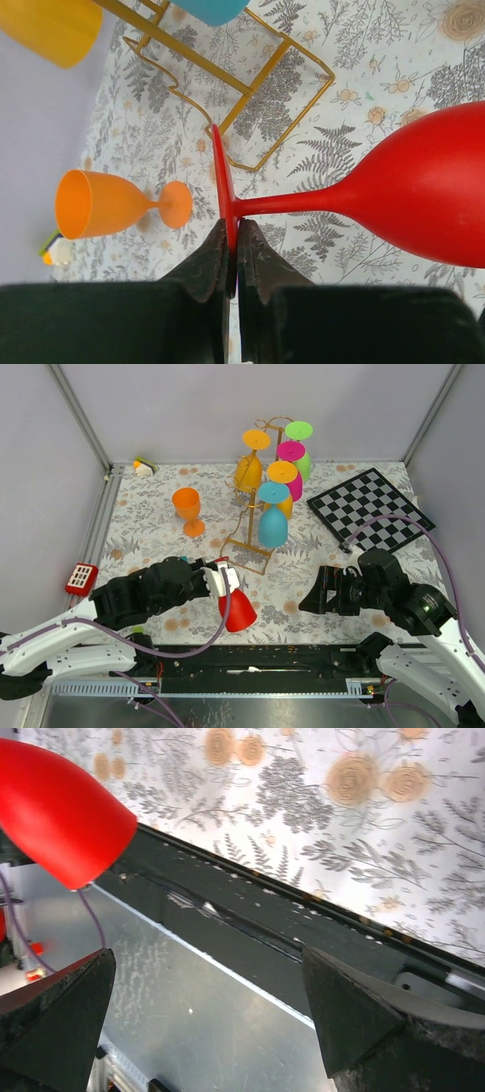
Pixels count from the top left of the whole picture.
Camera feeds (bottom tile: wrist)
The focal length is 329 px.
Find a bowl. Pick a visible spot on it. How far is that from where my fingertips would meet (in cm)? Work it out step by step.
Where the fingertips would meet: at (207, 954), depth ~ 14.9 cm
Bowl: at (48, 804), depth ~ 21.9 cm
Forward = object depth - fingertip depth = 21.9 - 14.9 = 7.0 cm
Right of the fingertips ~ -10.7 cm
Down from the fingertips ~ -9.2 cm
Straight-line distance = sqrt(forward**2 + right**2 + down**2) = sqrt(7.0**2 + (-10.7)**2 + (-9.2)**2) = 15.8 cm
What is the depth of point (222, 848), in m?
0.381
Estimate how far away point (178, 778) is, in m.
0.394
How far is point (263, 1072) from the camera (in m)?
0.431
